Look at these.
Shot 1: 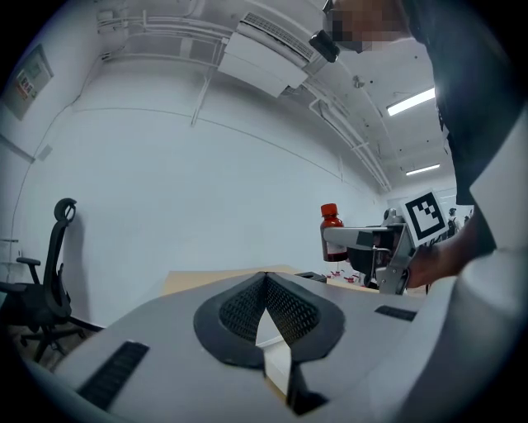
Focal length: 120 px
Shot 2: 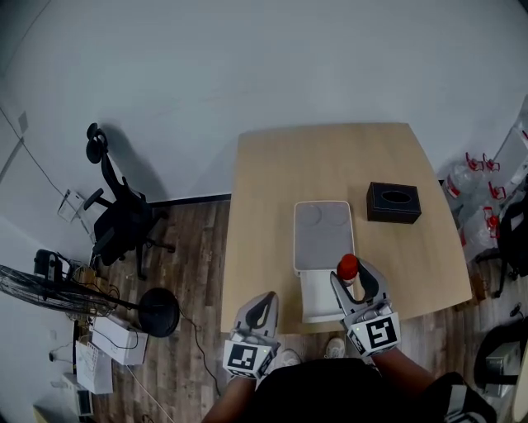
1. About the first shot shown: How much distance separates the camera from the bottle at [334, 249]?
Approx. 20.8cm.
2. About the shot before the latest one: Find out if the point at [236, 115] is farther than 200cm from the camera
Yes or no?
No.
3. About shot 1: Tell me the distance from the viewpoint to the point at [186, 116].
Approx. 91.7cm.
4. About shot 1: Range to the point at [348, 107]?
Approx. 169.1cm.
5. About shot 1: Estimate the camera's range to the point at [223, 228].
Approx. 100.5cm.
